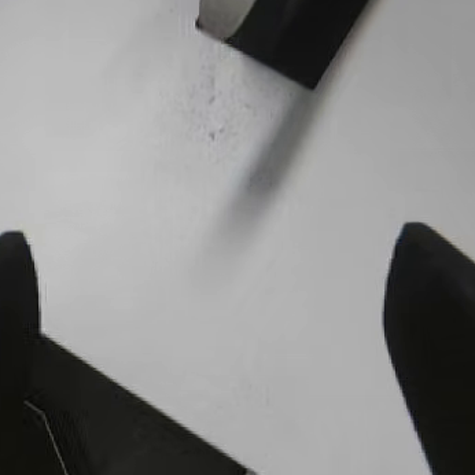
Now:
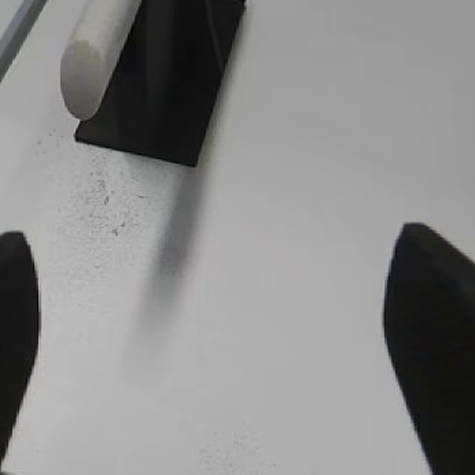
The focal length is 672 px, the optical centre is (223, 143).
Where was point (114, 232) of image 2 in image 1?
[211, 136]
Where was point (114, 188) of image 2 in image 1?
[222, 89]
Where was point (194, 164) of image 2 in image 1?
[312, 86]
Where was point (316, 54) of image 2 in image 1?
out of view
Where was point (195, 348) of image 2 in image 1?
[261, 278]
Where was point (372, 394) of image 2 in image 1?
hidden
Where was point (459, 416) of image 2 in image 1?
on the gripper
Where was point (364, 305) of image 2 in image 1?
hidden
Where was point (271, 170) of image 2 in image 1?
[391, 115]
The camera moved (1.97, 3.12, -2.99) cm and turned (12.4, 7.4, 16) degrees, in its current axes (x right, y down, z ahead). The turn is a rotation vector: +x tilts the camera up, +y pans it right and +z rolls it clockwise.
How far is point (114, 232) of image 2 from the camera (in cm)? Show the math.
Match in image 1: (211, 136)
Lens distortion: small
With the camera's turn undone = (211, 136) rotated by (-12.4, -7.4, -16) degrees = (142, 299)
Shift in y = 299 - 232 = 67 px
Pixels from centre = 299 - 143 = 156 px
Depth = (focal length × move down - pixels from centre × move ahead) / shift = (672 × 3.12 - 156 × (-2.99)) / 67 = (2096.64 - (-466.44)) / 67 = 2563.08 / 67 = 38.3 cm
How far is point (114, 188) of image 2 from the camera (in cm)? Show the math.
Match in image 1: (222, 89)
Lens distortion: small
With the camera's turn undone = (222, 89) rotated by (-12.4, -7.4, -16) degrees = (141, 248)
Shift in y = 248 - 188 = 60 px
Pixels from centre = 248 - 143 = 105 px
Depth = (focal length × move down - pixels from centre × move ahead) / shift = (672 × 3.12 - 105 × (-2.99)) / 60 = (2096.64 - (-313.95)) / 60 = 2410.59 / 60 = 40.2 cm
